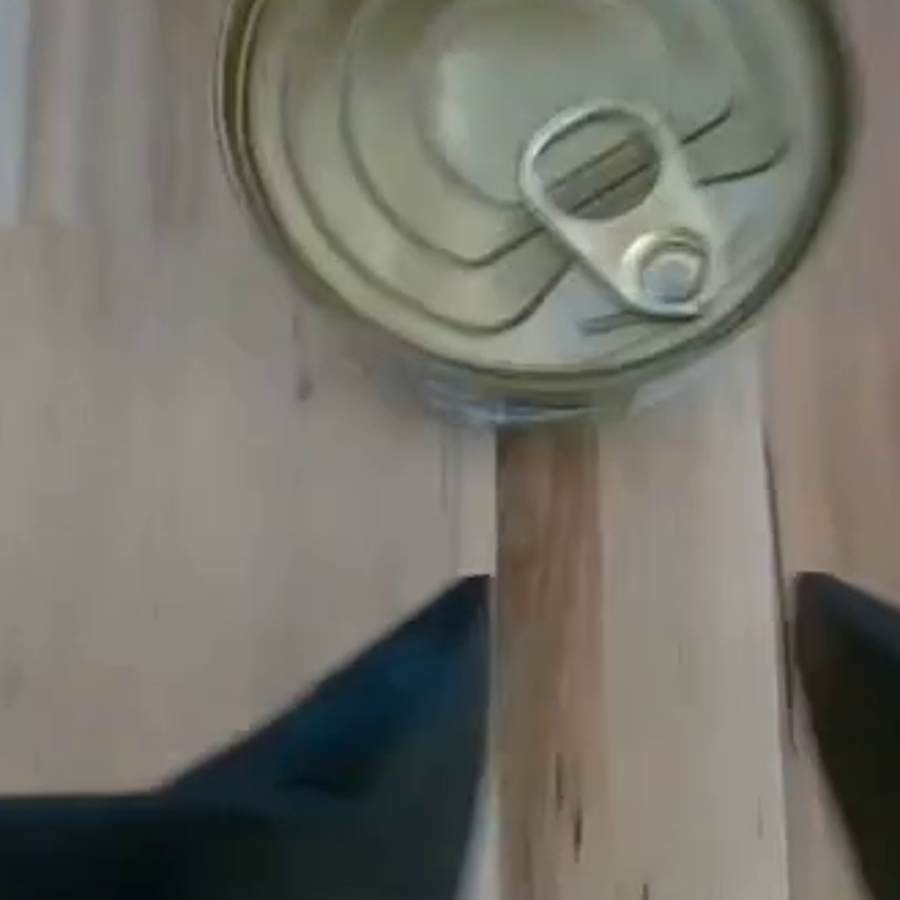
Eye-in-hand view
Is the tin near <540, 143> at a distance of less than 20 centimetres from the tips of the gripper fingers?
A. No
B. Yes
B. Yes
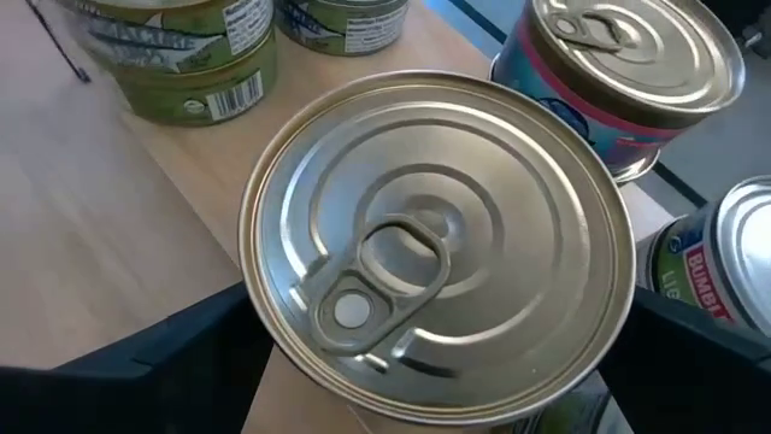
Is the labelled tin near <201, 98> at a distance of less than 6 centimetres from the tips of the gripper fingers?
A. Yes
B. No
B. No
